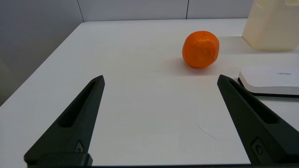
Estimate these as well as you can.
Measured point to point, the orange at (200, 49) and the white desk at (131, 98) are 16.2 cm apart.
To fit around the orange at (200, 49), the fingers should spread 7.1 cm.
